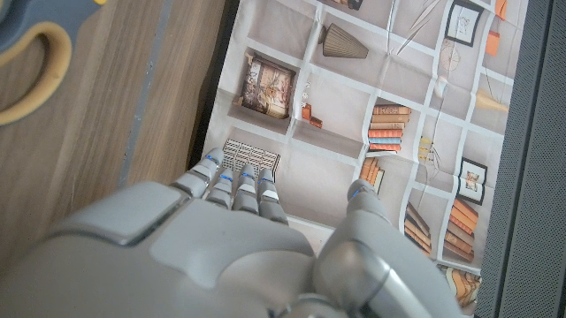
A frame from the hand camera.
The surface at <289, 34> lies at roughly 48.3 cm from the camera.
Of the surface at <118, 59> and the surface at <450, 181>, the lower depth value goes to the surface at <118, 59>.
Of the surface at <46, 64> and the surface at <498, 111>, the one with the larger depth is the surface at <498, 111>.
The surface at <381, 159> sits 52.4 cm from the camera.
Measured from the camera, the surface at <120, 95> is 20.7 cm away.
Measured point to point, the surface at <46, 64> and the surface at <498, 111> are 92.5 cm apart.
